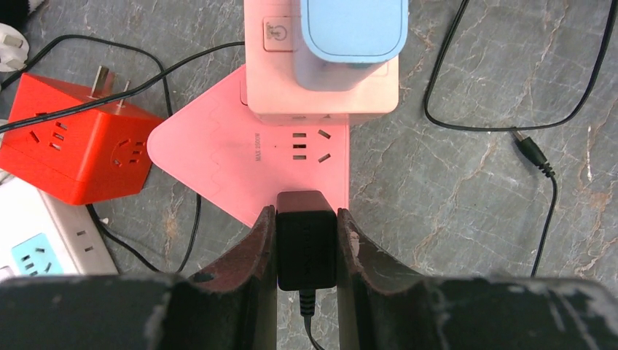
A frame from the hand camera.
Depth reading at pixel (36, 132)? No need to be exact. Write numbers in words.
eighteen centimetres

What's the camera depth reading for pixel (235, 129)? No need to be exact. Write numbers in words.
eighteen centimetres

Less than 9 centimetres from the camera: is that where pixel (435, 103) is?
no

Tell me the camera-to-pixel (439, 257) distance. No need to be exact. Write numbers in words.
twenty-one centimetres

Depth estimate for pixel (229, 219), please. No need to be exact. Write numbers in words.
twenty-three centimetres

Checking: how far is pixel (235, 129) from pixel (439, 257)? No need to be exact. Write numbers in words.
fifteen centimetres

